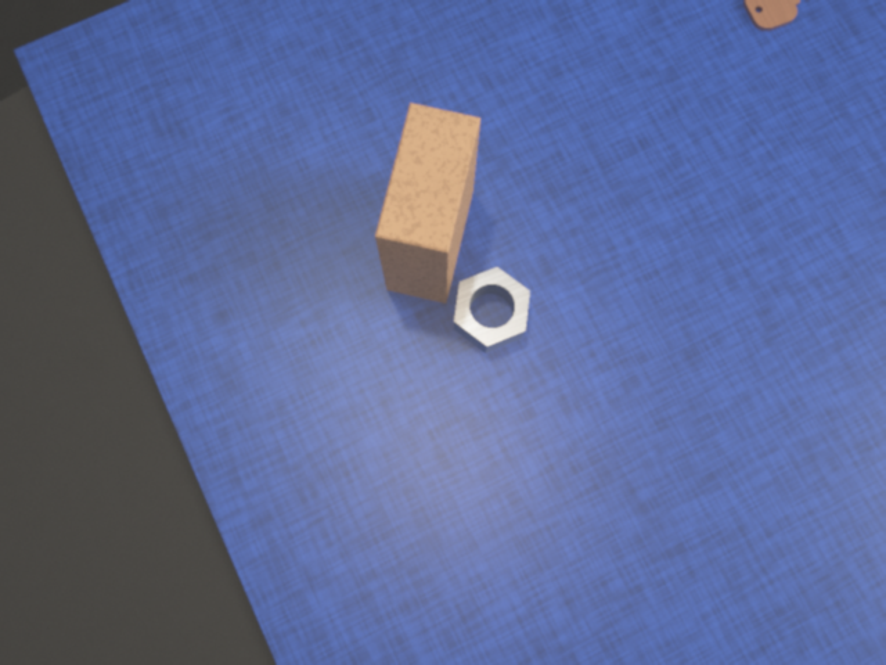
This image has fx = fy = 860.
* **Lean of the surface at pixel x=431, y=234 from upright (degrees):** 90 deg
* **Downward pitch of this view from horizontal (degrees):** 77 deg
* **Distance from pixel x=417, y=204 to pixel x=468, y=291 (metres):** 0.07 metres
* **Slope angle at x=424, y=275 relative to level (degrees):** 90 deg
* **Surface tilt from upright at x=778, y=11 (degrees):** 90 deg
